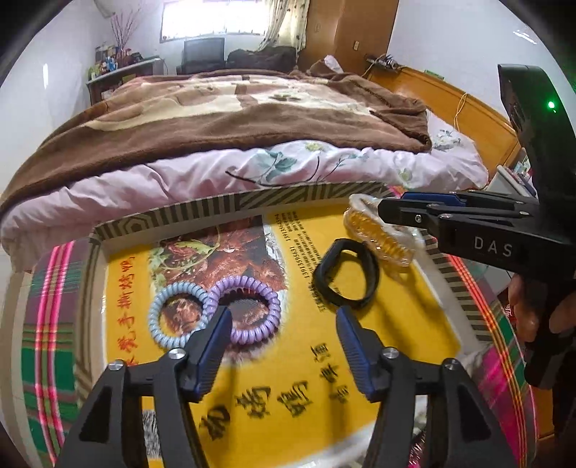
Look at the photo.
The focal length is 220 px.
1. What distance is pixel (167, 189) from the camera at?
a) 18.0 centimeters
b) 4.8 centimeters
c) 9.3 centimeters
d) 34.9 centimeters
d)
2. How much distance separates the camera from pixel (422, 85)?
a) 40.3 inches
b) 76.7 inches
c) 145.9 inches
a)
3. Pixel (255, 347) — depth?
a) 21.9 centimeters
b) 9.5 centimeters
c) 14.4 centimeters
c)
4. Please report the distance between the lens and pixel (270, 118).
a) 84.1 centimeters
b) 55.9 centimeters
b)
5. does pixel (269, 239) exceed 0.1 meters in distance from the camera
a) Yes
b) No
a)
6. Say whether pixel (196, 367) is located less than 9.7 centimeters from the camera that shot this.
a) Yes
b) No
a)
